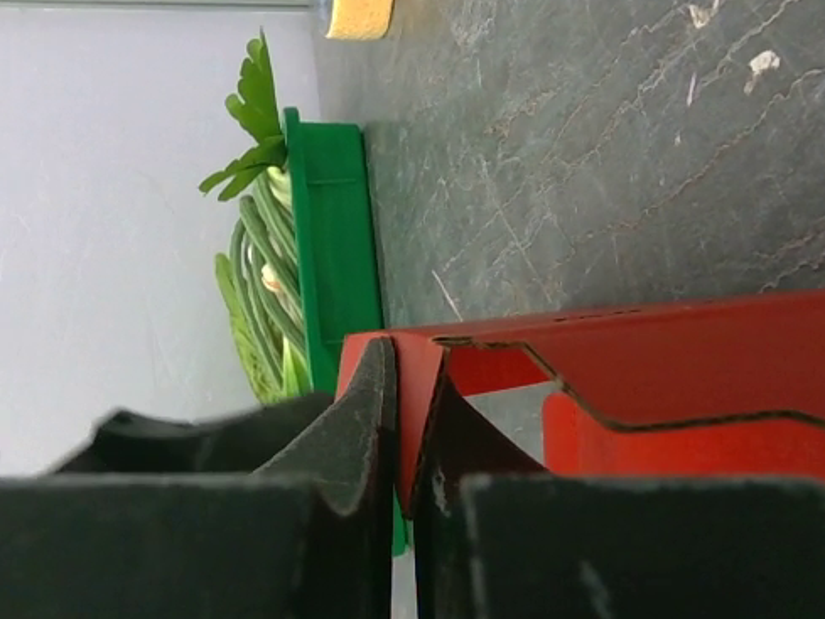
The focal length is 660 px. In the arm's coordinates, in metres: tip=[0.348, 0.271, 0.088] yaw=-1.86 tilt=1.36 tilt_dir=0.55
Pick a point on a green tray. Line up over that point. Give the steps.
Green tray: pixel (326, 157)
Spot straight below the gripper: (699, 328)
Offset right in the picture ~ -0.381 m
Offset up in the picture ~ 0.046 m
Picture right, in the arm's axes = (cos(yaw), sin(yaw)) = (cos(-1.86), sin(-1.86)) = (-0.285, -0.958)
Picture up, in the arm's axes = (-sin(yaw), cos(yaw)) = (0.958, -0.285)
Move = offset right * picture right + offset up * picture up = -0.381 * (-0.285, -0.958) + 0.046 * (0.958, -0.285) = (0.153, 0.352) m
New position = tip + move = (0.348, 0.271) + (0.153, 0.352) = (0.501, 0.623) m
Length of the move = sqrt(0.153**2 + 0.352**2) = 0.384 m
Already lined up (within 0.02 m)? 0.384 >= 0.02, so no
